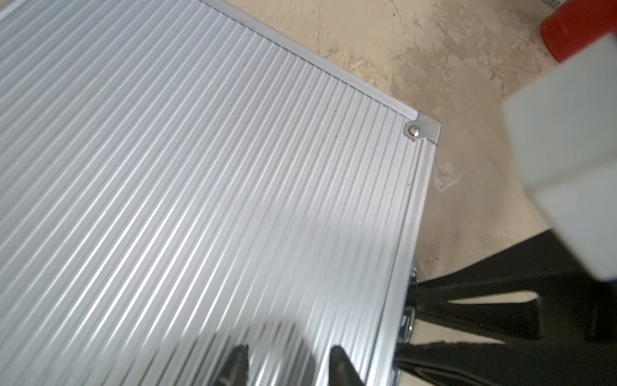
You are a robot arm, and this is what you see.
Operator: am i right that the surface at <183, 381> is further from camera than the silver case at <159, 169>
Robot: nope
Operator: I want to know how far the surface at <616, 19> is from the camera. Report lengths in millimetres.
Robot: 302 millimetres
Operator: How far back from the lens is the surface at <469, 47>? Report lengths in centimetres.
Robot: 29.0 centimetres
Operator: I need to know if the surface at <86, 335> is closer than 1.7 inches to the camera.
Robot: nope
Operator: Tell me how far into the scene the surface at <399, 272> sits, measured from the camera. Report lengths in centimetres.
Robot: 12.7 centimetres
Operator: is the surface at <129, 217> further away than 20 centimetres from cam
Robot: nope
